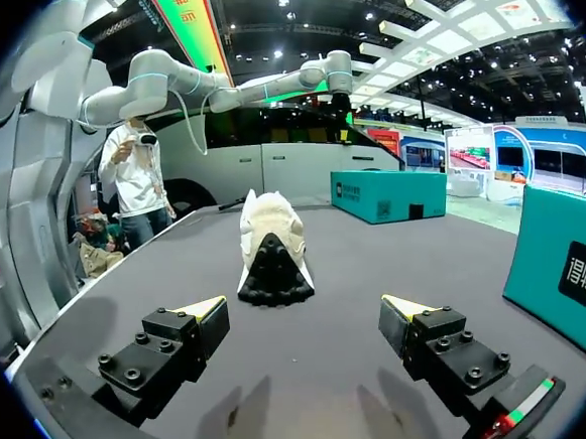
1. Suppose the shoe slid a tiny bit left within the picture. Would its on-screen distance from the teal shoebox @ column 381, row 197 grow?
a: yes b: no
a
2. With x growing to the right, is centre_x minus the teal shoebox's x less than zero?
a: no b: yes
b
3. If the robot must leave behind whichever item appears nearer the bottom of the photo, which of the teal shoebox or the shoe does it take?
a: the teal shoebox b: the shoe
a
